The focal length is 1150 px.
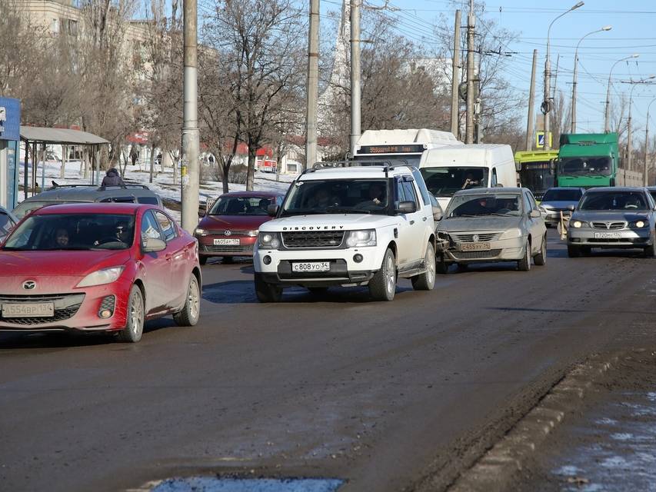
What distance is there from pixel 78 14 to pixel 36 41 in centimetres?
1412

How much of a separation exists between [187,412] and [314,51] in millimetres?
26246

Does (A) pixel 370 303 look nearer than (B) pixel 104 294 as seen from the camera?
No

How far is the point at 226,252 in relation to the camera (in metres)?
25.0

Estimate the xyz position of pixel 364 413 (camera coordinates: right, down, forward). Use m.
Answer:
(0.24, 1.12, 7.66)

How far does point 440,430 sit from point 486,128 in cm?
7286

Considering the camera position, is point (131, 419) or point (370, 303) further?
point (370, 303)

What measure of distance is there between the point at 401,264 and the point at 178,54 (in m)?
39.7

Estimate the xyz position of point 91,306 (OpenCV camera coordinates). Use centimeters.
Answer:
(-232, 59, 1125)

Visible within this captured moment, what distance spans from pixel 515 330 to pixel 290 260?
13.3 feet

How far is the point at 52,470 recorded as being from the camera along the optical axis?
6.07m

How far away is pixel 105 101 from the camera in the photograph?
60.4 metres

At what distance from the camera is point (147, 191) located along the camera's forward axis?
23.9m

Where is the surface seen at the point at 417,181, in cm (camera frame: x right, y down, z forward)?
(146, -106, 1866)

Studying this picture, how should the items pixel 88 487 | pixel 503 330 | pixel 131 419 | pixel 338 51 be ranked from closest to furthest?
pixel 88 487
pixel 131 419
pixel 503 330
pixel 338 51

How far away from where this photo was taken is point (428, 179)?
104ft

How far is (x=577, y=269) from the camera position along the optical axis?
916 inches

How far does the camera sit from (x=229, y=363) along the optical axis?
33.6 ft

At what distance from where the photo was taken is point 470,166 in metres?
31.6

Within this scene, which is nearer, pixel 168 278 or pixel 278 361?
pixel 278 361

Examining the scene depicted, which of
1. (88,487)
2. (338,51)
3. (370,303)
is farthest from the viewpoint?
(338,51)

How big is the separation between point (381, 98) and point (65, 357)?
5088 centimetres

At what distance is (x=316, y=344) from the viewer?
38.1 feet
